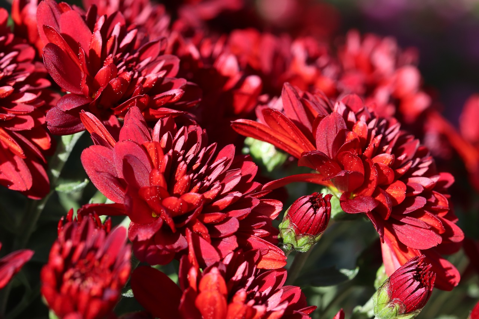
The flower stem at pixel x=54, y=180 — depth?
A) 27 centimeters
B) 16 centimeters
B
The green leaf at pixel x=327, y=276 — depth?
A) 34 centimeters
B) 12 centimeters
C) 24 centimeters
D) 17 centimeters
D
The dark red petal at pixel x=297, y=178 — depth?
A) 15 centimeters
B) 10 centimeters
A
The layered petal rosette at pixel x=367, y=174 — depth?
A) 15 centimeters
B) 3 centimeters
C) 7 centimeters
A
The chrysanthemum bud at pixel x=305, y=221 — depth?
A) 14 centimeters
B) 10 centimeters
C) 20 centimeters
A
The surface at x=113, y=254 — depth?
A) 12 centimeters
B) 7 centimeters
A
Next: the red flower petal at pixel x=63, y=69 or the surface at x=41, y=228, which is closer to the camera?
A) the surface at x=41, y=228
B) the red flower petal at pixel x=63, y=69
B
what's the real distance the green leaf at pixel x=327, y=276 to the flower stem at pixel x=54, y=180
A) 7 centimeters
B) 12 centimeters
A
